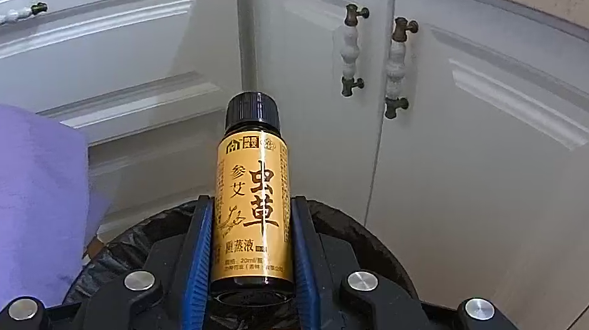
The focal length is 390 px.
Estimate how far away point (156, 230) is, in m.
0.337
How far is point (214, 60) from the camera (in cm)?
72.6
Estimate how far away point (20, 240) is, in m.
0.216
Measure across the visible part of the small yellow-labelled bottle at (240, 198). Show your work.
True size ≈ 2.2 cm
Edges: (215, 200), (289, 197)
Apparent size = √((289 - 215)² + (200 - 197)²) = 74 px
